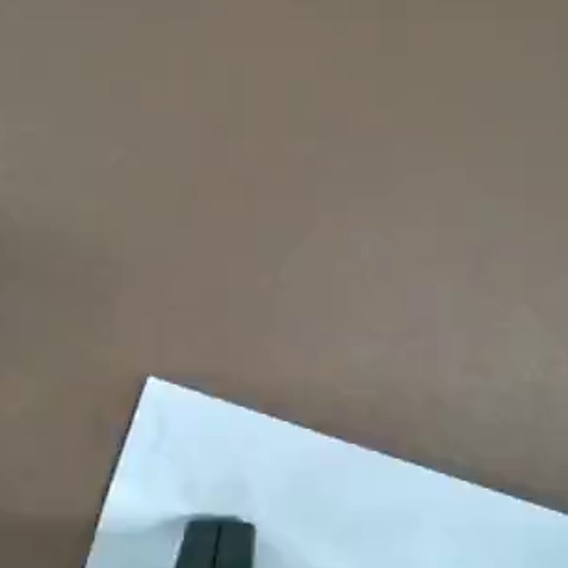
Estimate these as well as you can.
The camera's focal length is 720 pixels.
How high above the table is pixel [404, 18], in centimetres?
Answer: ~0.0 centimetres.
